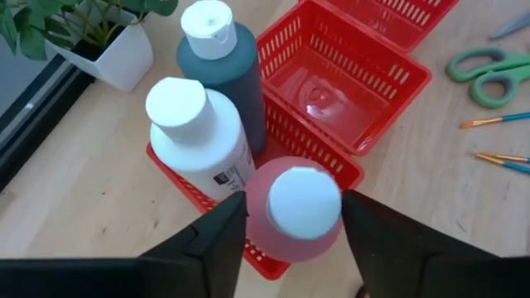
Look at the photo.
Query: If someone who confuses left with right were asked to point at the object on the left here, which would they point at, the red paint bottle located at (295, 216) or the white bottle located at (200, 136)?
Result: the red paint bottle
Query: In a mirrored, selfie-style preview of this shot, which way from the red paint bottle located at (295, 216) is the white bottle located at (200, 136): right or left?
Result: right
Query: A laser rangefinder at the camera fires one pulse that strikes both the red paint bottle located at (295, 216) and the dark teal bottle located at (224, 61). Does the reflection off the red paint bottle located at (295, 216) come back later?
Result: no
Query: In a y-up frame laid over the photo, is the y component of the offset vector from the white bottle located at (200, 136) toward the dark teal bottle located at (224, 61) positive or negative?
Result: positive
